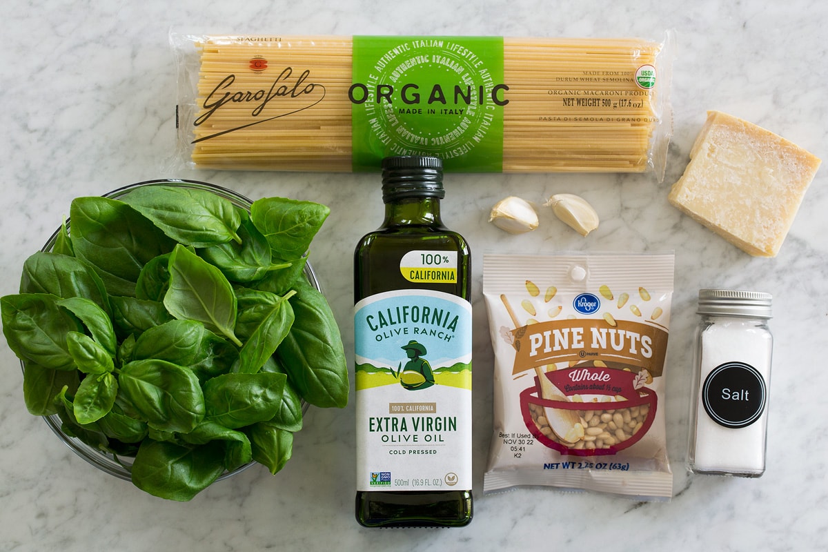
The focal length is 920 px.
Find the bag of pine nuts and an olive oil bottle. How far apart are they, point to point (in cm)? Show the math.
Bag of pine nuts: pixel (579, 372), depth ≈ 53.4 cm
Olive oil bottle: pixel (413, 357), depth ≈ 50.1 cm
Gap in the image plane ≈ 9.6 cm
Depth gap = 53.4 - 50.1 = 3.3 cm
Total distance = sqrt(gap in the image plane^2 + depth gap^2) = sqrt(9.6^2 + 3.3^2) = 10.2 cm
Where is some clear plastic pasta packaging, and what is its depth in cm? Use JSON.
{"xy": [423, 102], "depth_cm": 52.8}
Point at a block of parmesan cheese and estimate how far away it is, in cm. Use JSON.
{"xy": [744, 183], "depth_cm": 53.7}
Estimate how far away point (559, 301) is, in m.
0.54
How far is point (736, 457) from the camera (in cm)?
52.1
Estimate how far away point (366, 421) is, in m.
0.50
